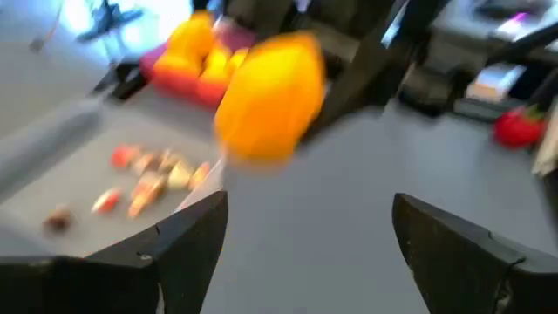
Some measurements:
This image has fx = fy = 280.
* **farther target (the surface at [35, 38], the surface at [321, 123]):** surface at [35, 38]
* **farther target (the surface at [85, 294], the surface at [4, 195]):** surface at [4, 195]
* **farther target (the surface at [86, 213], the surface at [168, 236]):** surface at [86, 213]
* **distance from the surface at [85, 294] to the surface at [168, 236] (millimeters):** 26
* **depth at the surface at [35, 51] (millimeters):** 2306
